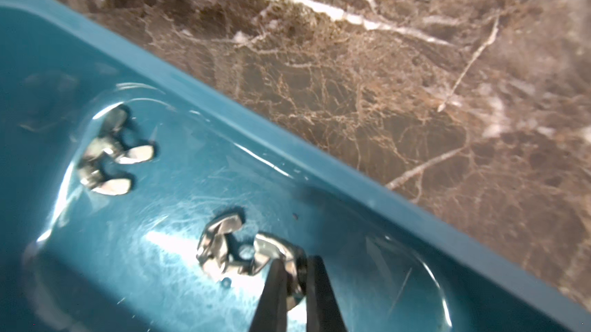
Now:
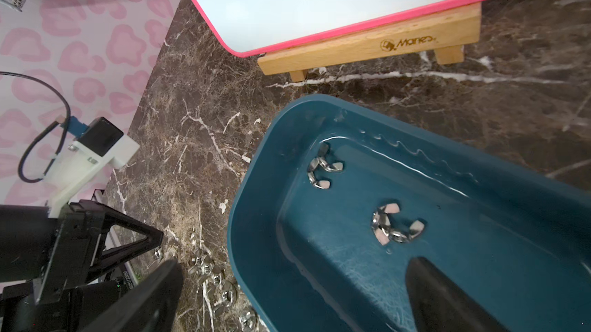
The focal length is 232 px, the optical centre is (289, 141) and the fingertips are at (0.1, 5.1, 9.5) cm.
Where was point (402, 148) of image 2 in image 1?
[238, 131]
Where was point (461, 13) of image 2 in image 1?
out of view
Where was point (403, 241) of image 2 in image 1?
[246, 273]
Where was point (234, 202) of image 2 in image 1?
out of view
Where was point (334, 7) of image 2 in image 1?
out of view
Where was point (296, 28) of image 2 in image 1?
out of view
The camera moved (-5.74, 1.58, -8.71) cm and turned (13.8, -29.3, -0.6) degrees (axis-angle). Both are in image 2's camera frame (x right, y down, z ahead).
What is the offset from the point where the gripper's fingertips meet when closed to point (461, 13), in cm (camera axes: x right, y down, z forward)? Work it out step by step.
Same point in image 1: out of view, so can't triangulate
Estimated depth ≈ 14.7 cm
Right of the camera ≈ 11.0 cm
Down from the camera ≈ -7.6 cm
Offset = (right, down, depth) − fingertips = (11.0, -7.6, 14.7) − (0.1, 5.1, 9.5) = (10.9, -12.7, 5.2) cm
If I closed now, would that point be between the fingertips? no
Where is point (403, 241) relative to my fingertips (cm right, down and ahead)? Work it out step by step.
Same point in image 1: (246, 273)
Lens distortion: small
Without the rotation = (246, 273) rotated by (-13.8, 29.3, 0.6) degrees = (370, 369)
Shift in y = 369 − 241 = 128 px
Pixels from centre = 369 − 141 = 228 px
Depth = (focal length × move down − pixels from centre × move ahead) ÷ shift = (232 × 1.58 − 228 × (-8.71)) ÷ 128 = (366.56 − (-1985.88)) ÷ 128 = 2352.44 ÷ 128 = 18.4 cm
Right of the camera ≈ 9.1 cm
Down from the camera ≈ 7.4 cm
Offset = (right, down, depth) − fingertips = (9.1, 7.4, 18.4) − (0.1, 5.1, 9.5) = (9.0, 2.3, 8.9) cm
If I closed now, would that point be between the fingertips? no
